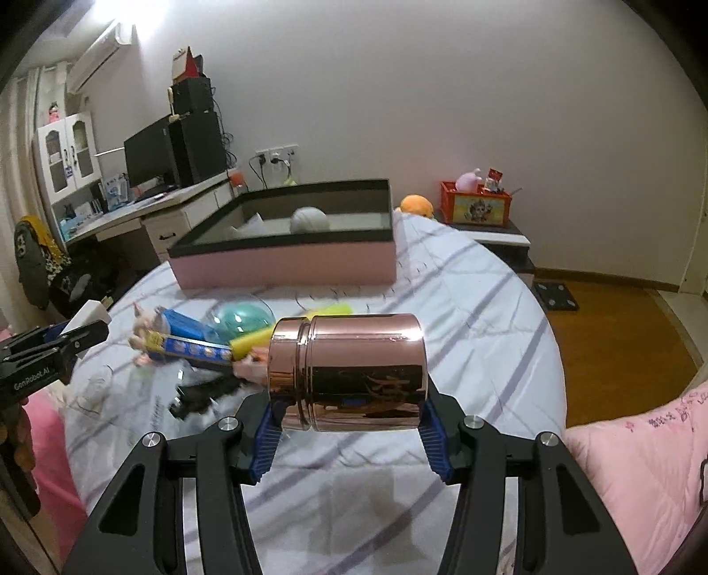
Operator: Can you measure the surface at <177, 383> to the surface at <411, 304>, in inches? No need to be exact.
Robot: ~8 in.
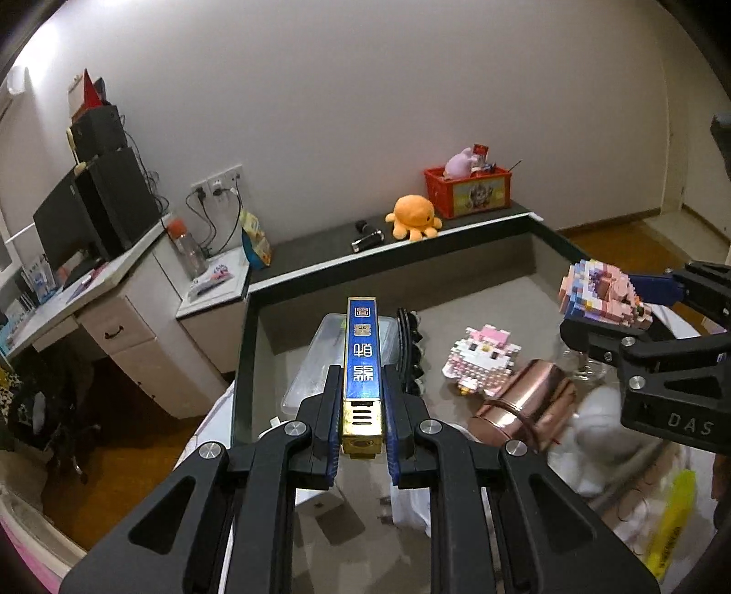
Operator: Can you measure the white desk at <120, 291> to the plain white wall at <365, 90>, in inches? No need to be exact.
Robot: ~44 in.
